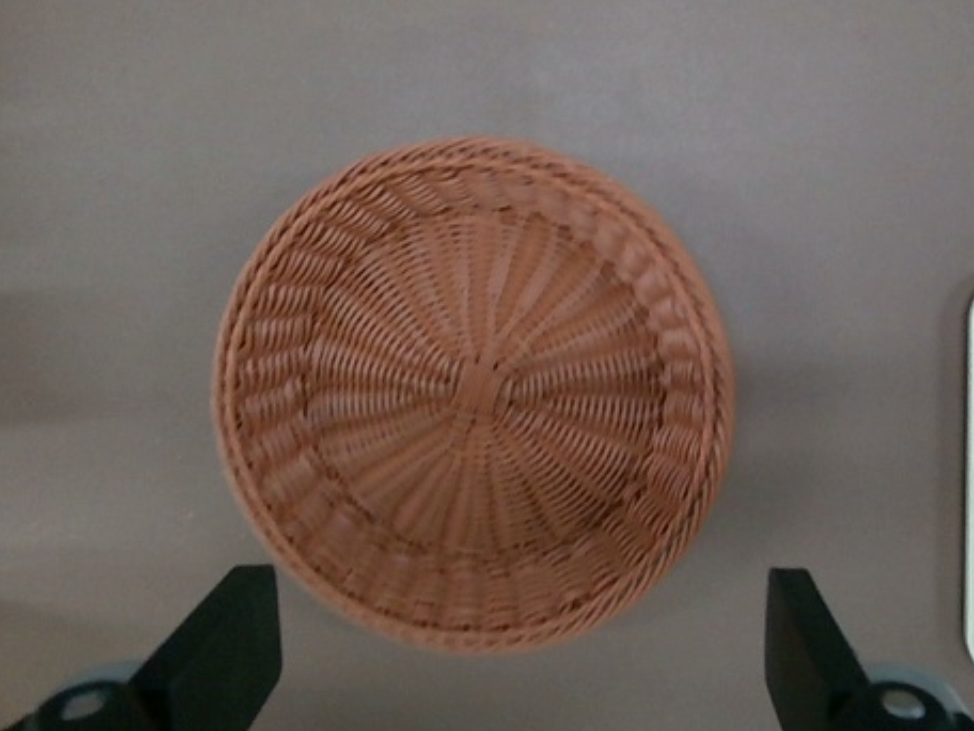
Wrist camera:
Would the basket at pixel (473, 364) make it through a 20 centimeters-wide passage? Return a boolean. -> false
